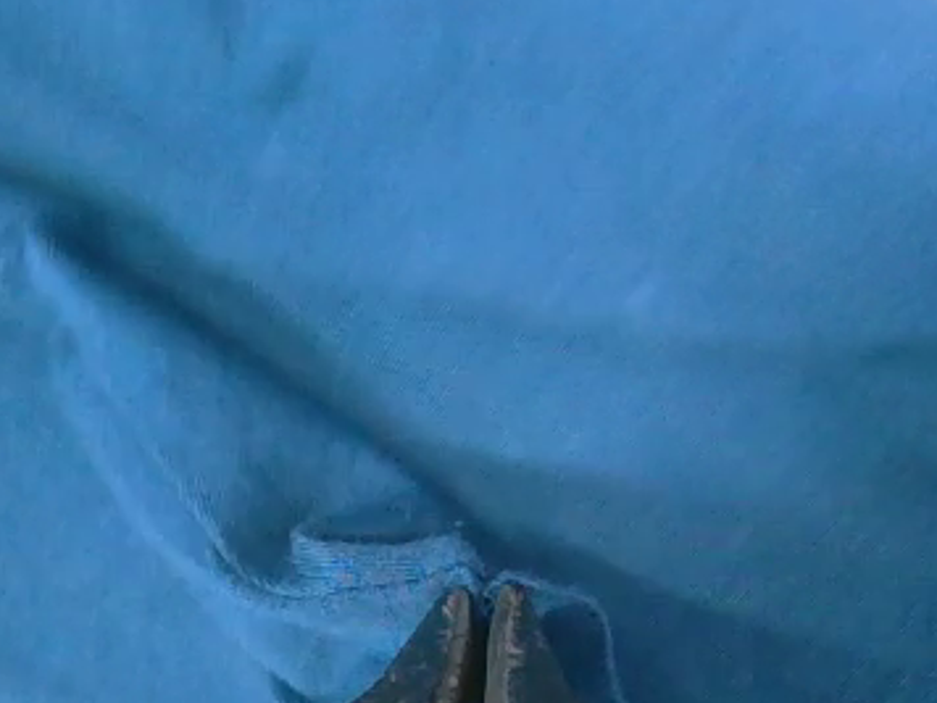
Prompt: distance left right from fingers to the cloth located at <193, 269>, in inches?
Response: 1.9 in to the left

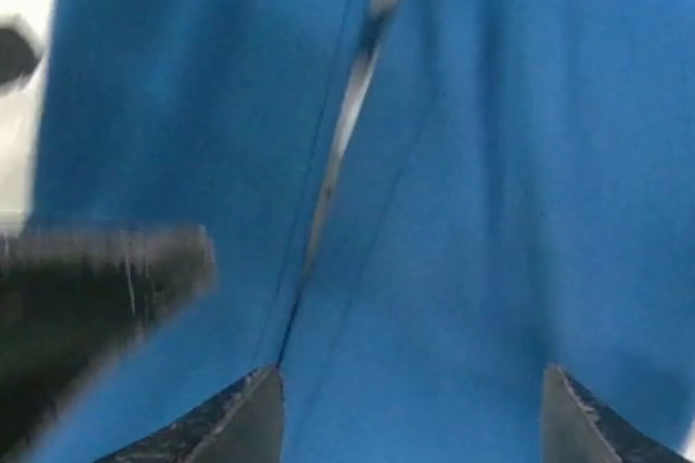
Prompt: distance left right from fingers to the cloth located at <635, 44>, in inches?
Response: 2.0 in to the right

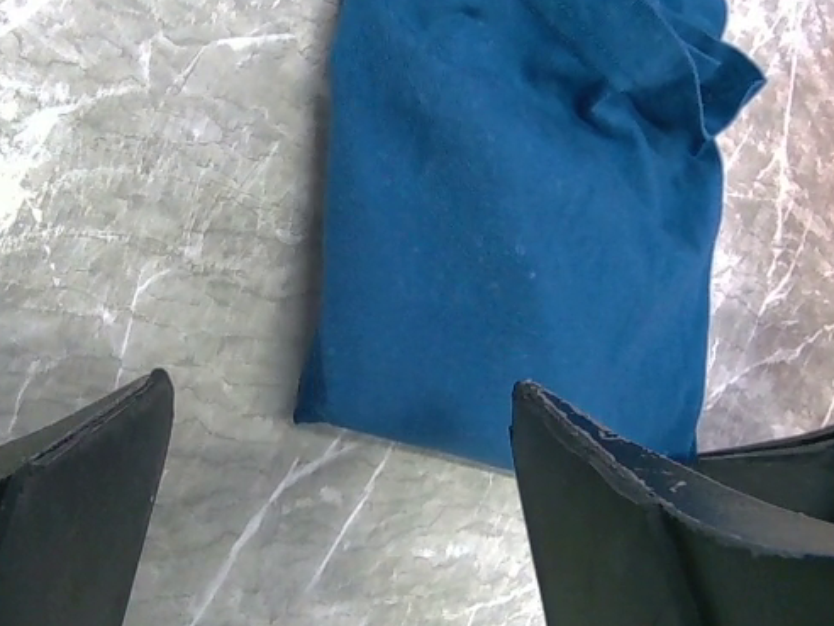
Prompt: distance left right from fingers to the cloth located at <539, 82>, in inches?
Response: 2.6 in to the right

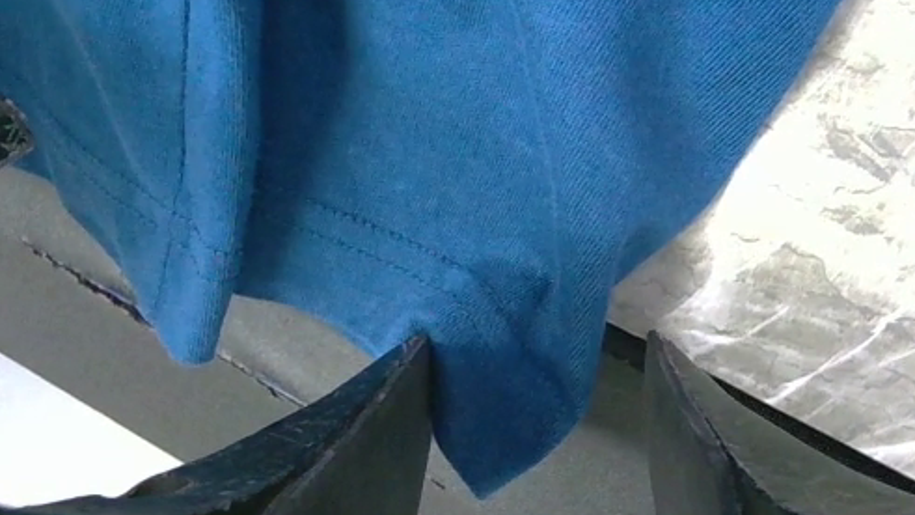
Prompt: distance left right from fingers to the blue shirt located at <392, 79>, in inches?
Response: 1.0 in to the left

